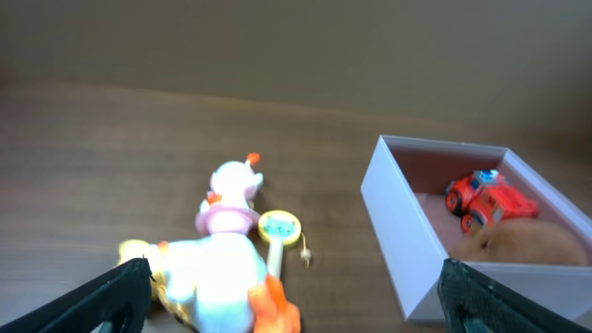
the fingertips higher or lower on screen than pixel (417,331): higher
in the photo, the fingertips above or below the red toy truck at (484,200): below
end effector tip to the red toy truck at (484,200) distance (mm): 363
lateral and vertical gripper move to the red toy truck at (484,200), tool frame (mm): 234 right; 128 down
